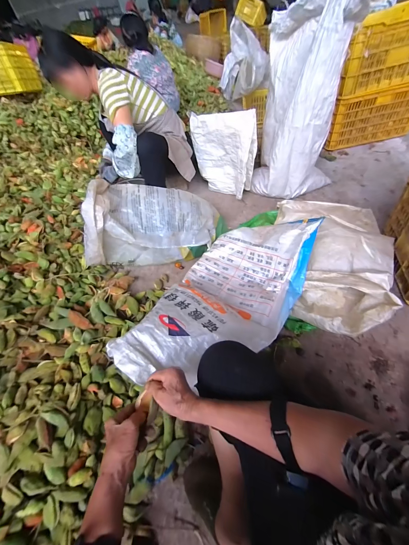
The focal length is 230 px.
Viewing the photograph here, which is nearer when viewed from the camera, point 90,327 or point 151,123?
point 90,327

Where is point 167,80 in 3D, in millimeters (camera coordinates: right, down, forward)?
(-299, -1533, 1847)

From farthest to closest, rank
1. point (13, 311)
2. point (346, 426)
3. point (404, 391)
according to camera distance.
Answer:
point (13, 311) → point (404, 391) → point (346, 426)

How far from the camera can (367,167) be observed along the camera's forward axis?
4.885 ft

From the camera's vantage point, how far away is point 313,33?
3.143 feet

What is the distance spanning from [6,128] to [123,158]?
150.0cm

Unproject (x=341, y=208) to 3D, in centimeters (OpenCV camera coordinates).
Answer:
(71.7, -33.4, 120.8)

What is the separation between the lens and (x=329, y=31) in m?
0.857

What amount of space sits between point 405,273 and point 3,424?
59.73 inches

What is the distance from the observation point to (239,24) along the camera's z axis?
1586mm

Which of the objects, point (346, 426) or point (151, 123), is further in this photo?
point (151, 123)

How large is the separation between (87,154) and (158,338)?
2039mm

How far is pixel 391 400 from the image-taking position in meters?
0.736

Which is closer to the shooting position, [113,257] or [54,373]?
[54,373]

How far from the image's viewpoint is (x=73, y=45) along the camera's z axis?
1039 mm

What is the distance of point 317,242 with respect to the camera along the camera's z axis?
98.6 cm

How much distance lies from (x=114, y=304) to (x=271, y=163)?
1.096 m

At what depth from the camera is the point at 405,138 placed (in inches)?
64.42

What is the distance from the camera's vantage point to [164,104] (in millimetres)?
1202

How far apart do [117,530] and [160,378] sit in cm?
20.3

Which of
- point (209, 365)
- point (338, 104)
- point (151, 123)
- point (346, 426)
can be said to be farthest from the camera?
point (338, 104)

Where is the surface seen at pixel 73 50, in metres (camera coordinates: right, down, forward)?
(-0.593, -1.006, 1.050)

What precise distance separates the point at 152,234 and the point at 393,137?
1.881 metres
